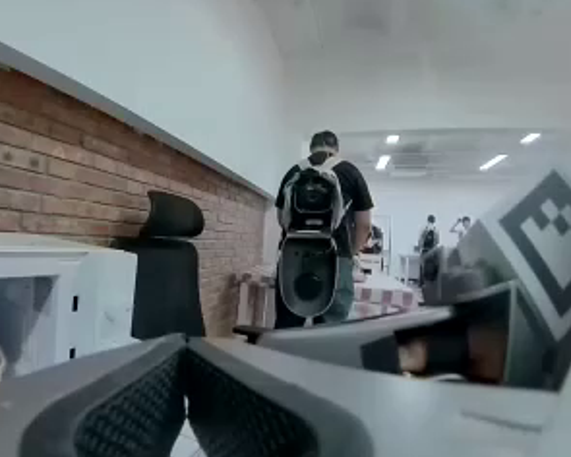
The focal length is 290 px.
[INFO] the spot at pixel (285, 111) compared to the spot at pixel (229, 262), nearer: spot at pixel (229, 262)
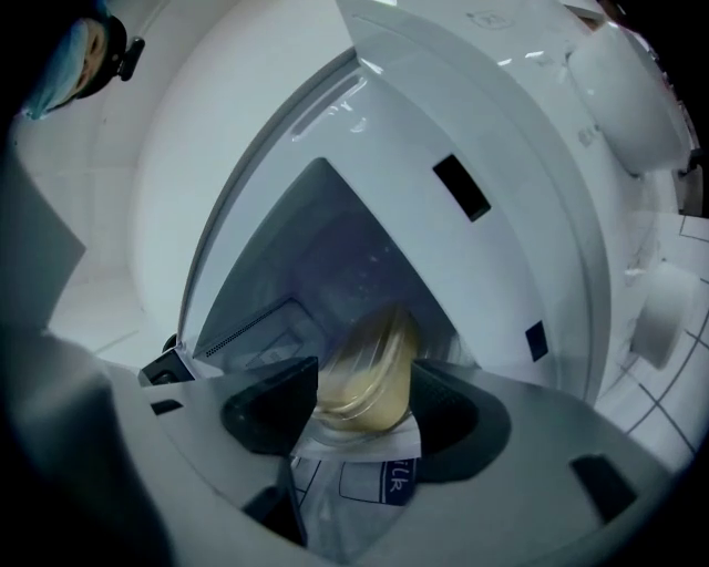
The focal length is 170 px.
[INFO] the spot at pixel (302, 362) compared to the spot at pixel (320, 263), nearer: spot at pixel (302, 362)
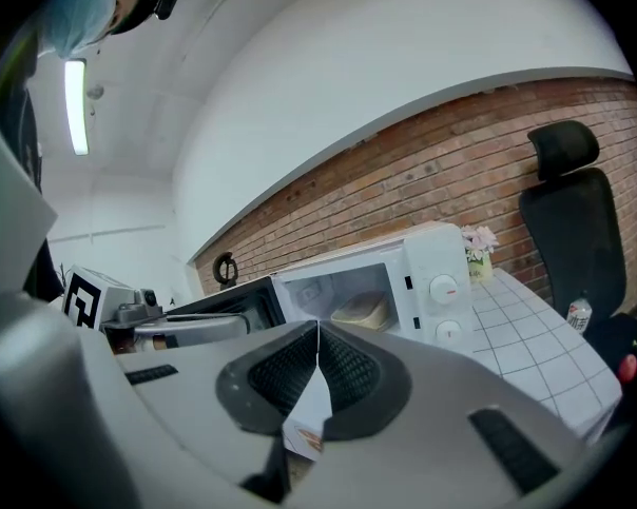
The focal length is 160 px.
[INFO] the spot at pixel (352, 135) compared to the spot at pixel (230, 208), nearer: spot at pixel (352, 135)
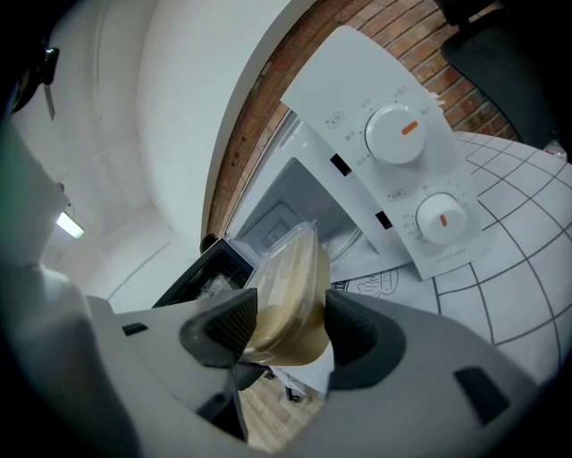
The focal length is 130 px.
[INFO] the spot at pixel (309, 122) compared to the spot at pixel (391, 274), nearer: spot at pixel (309, 122)
